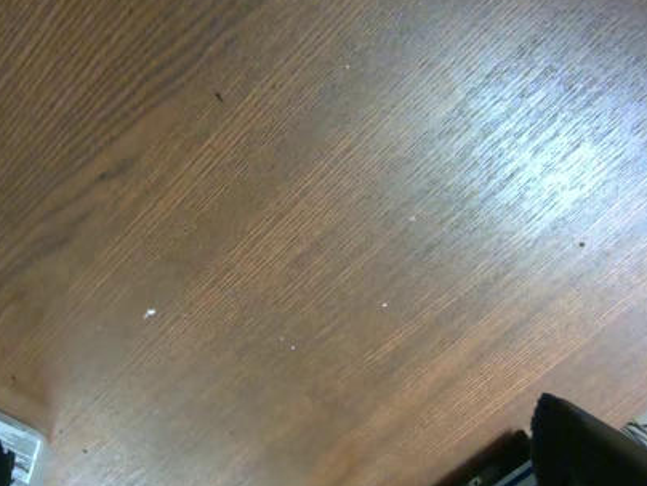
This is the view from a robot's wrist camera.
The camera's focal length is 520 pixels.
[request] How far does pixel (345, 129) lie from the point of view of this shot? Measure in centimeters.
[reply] About 26 cm from the camera.
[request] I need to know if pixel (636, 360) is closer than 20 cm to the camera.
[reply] nope
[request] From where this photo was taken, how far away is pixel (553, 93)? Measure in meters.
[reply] Maybe 0.28 m.
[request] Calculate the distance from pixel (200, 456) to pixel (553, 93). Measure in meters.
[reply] About 0.30 m apart.
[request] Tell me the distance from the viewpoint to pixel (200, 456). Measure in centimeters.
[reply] 34 cm, roughly.
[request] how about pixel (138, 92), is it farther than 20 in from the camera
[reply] nope
